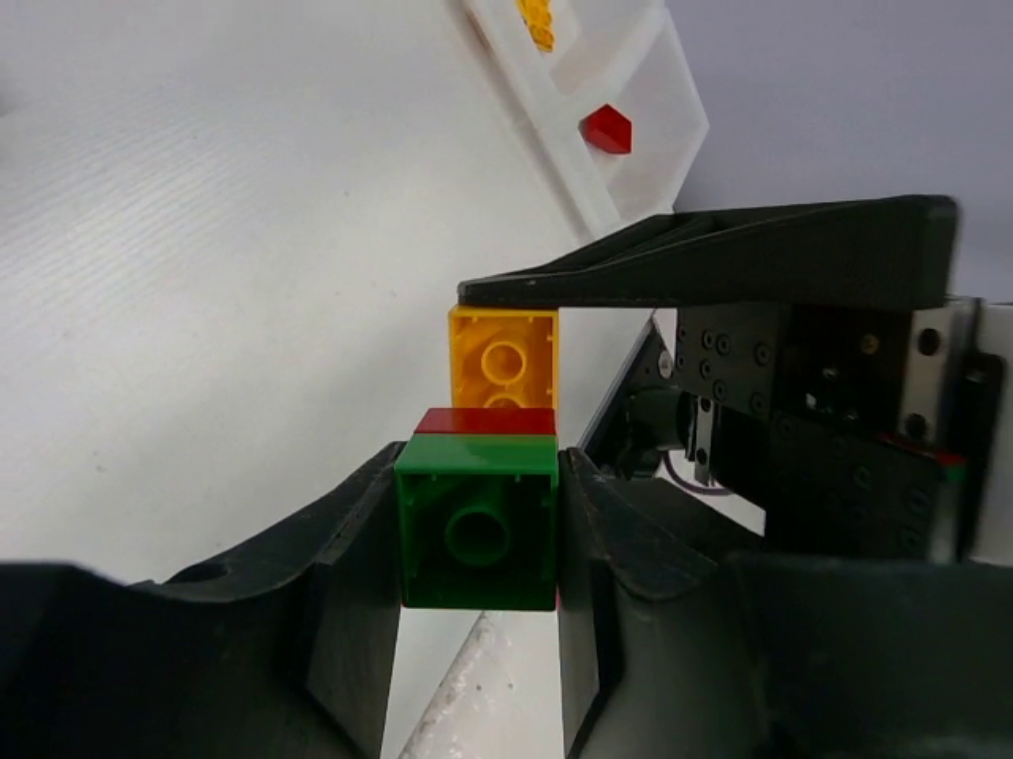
In this shot, the vertical image direction of the green brick at <477, 494> with respect to the red lego at <607, 127> is down.
The depth of the red lego at <607, 127> relative to the green brick at <477, 494>, from the camera's perspective: farther.
